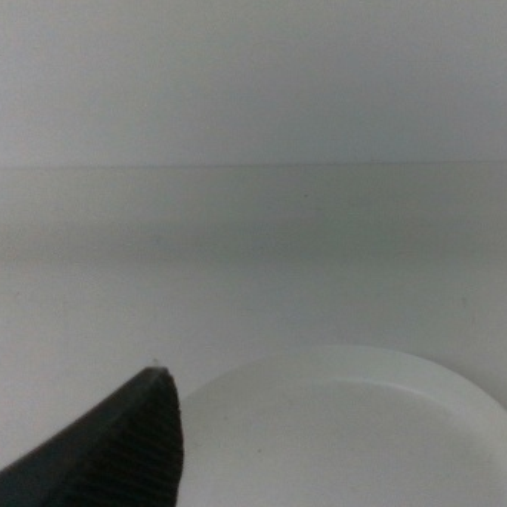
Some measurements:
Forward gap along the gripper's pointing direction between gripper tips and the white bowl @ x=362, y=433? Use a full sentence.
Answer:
The forward distance from the fingertips along the gripper's axis to the white bowl @ x=362, y=433 is 17.5cm.
